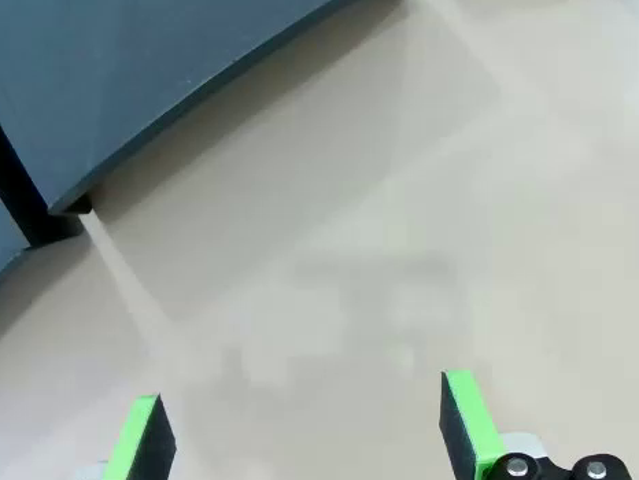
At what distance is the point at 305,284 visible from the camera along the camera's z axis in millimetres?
249

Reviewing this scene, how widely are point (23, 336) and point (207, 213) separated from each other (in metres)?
0.142

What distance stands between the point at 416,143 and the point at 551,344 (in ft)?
0.409

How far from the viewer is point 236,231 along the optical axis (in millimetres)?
257

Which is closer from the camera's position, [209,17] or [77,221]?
[209,17]

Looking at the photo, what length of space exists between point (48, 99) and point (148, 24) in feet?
0.192

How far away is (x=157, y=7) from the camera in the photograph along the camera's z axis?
7.92 inches

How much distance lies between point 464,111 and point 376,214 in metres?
0.073

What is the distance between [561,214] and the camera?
0.783 feet

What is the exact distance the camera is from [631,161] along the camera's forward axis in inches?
9.34

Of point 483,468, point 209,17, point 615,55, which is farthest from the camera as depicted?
point 615,55

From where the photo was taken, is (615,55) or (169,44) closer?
(169,44)

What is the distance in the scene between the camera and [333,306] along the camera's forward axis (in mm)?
246

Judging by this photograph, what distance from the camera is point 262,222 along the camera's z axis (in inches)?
10.07

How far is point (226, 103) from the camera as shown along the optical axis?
267 millimetres

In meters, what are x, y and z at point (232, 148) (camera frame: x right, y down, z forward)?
(-0.047, -0.049, 0.263)

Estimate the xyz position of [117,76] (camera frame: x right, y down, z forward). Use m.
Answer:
(-0.090, -0.074, 0.203)

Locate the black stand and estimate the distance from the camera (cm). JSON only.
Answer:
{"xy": [158, 29], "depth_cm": 20.2}
